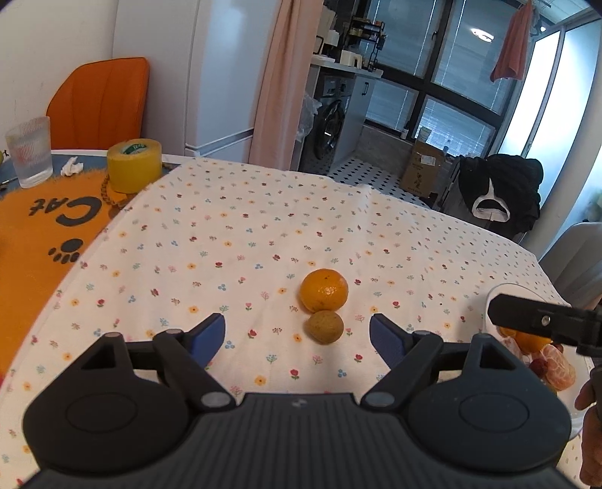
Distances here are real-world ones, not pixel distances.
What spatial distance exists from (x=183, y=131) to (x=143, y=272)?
724 mm

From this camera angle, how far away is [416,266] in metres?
0.30

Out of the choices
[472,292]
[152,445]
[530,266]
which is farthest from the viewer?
[530,266]

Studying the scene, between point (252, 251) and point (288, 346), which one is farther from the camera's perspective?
point (252, 251)

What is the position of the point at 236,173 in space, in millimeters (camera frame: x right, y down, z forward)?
(-92, -115, 395)

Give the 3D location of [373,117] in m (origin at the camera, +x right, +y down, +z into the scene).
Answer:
(0.741, -1.328, 2.495)

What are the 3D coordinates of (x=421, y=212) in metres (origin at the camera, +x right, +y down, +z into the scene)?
(0.203, -0.064, 0.428)

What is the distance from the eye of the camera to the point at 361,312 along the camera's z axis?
24.3cm

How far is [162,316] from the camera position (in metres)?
0.19

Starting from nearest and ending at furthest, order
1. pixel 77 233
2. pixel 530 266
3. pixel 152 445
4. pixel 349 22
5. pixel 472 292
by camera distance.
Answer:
1. pixel 152 445
2. pixel 77 233
3. pixel 472 292
4. pixel 530 266
5. pixel 349 22

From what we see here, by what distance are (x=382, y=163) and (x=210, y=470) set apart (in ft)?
9.31

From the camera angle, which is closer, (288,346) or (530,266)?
(288,346)

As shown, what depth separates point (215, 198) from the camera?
33.3cm

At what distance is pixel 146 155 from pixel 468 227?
52.7 cm

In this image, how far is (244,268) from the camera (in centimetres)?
25.6

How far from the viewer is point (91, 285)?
19.2cm

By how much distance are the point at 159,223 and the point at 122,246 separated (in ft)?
0.15

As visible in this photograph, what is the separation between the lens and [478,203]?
0.98 meters

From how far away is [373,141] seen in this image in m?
2.53

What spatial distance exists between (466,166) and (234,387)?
121.1 centimetres

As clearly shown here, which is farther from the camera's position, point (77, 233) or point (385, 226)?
point (385, 226)

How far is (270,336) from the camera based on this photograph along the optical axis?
0.681 ft

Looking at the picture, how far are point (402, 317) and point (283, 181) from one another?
0.26m
